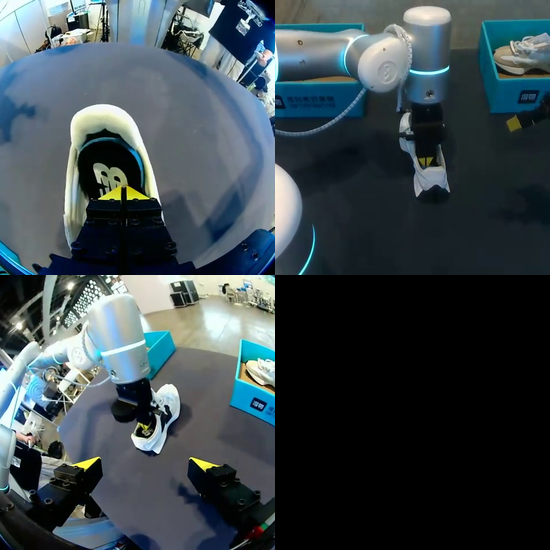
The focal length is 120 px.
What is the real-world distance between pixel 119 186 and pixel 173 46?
96.40 inches

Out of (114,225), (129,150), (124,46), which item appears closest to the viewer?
(114,225)

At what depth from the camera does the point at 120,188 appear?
3.85 inches

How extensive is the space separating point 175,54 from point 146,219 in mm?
435

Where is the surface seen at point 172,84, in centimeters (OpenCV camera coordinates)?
(8.2, -12.0, 25.4)

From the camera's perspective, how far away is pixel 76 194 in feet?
0.280

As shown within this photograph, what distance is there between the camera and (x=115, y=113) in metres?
0.069

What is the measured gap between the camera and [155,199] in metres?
0.084

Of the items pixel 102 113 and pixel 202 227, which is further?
pixel 202 227

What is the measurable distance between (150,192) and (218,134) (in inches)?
8.88

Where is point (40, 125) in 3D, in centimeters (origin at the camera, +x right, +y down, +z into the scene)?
(-18.1, -2.5, 17.5)

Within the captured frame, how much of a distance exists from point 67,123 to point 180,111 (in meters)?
0.214

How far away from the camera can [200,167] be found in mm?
195

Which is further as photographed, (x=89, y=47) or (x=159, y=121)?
(x=89, y=47)

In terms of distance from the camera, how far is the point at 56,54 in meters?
0.257

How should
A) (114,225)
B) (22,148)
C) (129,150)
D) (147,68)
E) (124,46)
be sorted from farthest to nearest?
(124,46) > (147,68) > (22,148) > (129,150) > (114,225)

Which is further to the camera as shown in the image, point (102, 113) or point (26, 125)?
point (26, 125)

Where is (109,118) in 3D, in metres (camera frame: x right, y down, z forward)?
(-0.017, -0.011, 0.069)

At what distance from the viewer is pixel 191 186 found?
0.180m

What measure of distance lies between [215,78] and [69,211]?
0.478m

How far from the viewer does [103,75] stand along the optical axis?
0.773 ft

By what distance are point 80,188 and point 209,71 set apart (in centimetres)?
47.7

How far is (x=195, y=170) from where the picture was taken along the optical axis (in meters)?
0.191
